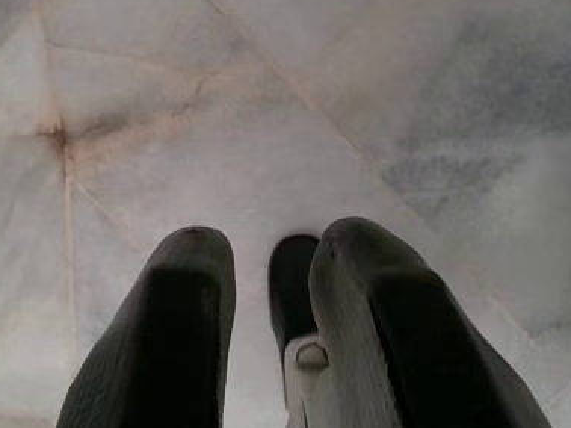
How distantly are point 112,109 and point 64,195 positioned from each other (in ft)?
0.36

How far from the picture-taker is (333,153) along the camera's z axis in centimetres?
65.3

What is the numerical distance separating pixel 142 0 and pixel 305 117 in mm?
216

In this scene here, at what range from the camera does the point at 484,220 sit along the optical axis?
2.152 ft

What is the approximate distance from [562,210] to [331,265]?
62.3 centimetres

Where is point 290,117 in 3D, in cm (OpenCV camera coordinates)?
(0.4, -10.1, 65.2)

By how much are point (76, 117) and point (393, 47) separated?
34.7 cm

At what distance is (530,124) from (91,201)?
46.8cm

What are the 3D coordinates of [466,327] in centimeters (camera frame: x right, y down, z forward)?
(2.0, 1.2, 7.0)

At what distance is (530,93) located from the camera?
0.65 m

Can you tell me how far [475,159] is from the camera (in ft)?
2.14

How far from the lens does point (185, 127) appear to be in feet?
2.15

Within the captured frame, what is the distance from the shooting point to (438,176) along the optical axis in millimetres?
654

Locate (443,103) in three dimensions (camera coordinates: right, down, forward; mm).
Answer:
(160, -113, 649)

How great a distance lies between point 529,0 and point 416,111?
0.513 ft

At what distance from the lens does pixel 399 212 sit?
25.84 inches

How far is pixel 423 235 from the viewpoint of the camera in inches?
25.89

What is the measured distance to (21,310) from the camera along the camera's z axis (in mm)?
679
